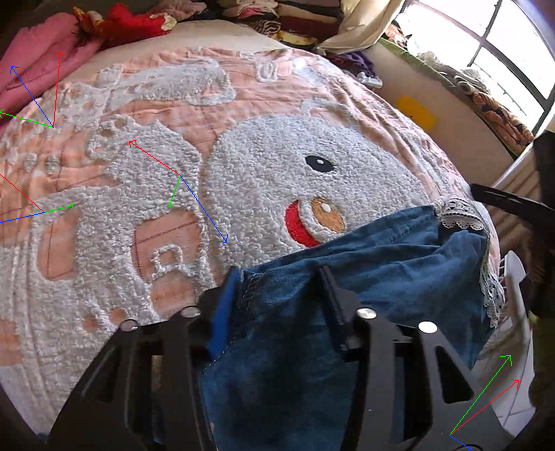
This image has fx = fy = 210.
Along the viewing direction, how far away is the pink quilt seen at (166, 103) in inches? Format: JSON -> {"answer_in": 7.7}
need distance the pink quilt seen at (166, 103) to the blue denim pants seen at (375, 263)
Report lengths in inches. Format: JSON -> {"answer_in": 10.3}
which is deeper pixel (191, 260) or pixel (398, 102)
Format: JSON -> {"answer": "pixel (398, 102)"}
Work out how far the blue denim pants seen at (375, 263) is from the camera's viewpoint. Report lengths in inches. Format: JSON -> {"answer_in": 5.2}
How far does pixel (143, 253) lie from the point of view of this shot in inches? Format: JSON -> {"answer_in": 4.4}
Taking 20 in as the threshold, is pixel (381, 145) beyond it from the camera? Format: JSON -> {"answer": false}
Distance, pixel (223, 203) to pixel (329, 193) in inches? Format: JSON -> {"answer_in": 3.6}
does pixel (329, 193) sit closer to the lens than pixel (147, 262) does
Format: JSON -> {"answer": false}
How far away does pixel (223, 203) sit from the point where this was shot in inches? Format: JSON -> {"answer_in": 5.7}
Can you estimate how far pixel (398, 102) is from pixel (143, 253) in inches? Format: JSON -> {"answer_in": 68.7}
